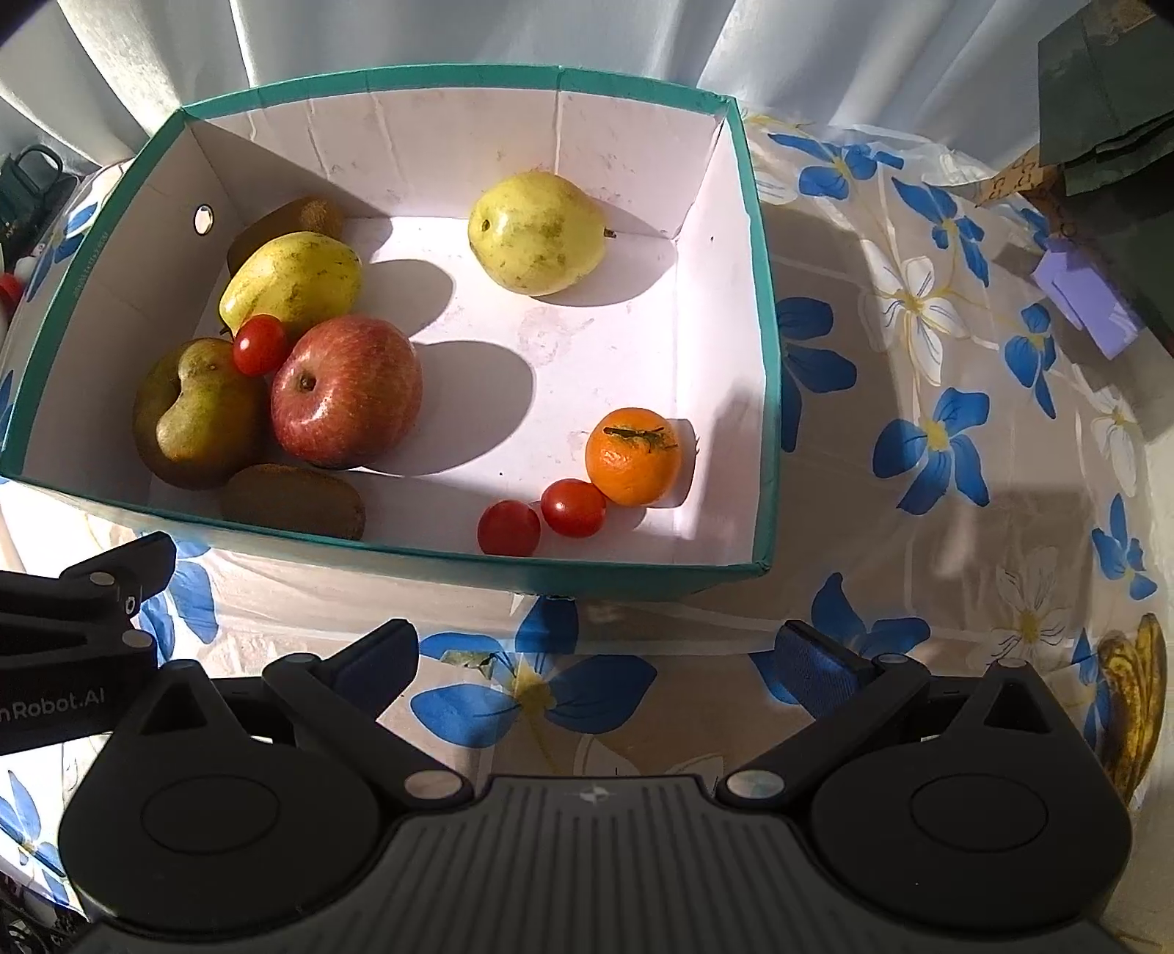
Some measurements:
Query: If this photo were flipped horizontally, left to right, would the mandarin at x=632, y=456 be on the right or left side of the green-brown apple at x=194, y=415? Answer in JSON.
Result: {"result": "left"}
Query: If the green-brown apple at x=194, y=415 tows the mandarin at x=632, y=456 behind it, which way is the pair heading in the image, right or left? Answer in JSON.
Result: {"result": "left"}
